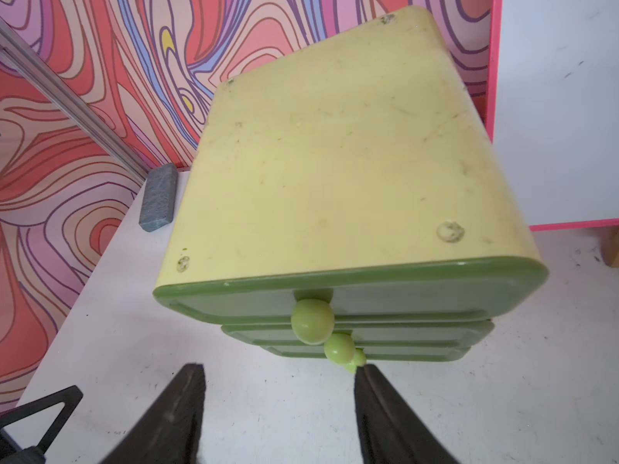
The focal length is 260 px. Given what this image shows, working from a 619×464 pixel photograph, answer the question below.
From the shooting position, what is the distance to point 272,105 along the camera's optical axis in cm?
20.4

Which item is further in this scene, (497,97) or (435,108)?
(497,97)

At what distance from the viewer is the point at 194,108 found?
20.25 inches

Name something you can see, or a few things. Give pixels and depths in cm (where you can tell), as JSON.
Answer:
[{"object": "lowest knob", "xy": [356, 359]}, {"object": "drawer", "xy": [343, 161], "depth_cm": 15.2}]

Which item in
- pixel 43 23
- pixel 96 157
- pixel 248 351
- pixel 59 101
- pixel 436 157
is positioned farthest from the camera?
pixel 96 157

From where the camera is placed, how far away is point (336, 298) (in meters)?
0.138

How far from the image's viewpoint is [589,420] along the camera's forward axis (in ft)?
0.786

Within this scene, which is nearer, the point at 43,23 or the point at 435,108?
the point at 435,108

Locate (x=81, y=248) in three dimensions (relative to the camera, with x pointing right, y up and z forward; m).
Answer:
(-0.533, -0.035, 0.555)

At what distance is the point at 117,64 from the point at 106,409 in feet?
1.851

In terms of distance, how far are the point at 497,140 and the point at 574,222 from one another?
10.5 centimetres

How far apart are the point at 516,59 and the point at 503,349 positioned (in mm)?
242

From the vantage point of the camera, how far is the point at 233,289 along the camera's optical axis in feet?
0.441

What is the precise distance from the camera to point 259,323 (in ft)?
0.615

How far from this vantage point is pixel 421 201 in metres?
0.123

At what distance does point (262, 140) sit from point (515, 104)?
0.210 meters

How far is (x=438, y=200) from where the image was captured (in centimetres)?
12.1

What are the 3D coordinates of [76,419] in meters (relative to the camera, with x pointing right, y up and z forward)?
(-0.364, -0.274, 0.369)
